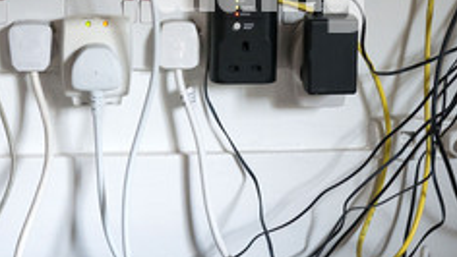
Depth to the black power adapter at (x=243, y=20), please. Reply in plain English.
The distance from the camera to the black power adapter at (x=243, y=20) is 903 millimeters.
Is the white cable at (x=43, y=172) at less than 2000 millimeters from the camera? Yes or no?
Yes.
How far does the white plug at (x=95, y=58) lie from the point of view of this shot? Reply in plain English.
The estimated depth of the white plug at (x=95, y=58) from the camera is 891 millimeters.
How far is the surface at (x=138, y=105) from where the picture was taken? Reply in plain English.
The range from the camera to the surface at (x=138, y=105) is 951 millimeters.
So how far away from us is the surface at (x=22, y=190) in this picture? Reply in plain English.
The depth of the surface at (x=22, y=190) is 953 millimeters.
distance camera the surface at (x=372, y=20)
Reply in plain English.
From where the picture was taken, the surface at (x=372, y=20) is about 962 millimeters away.
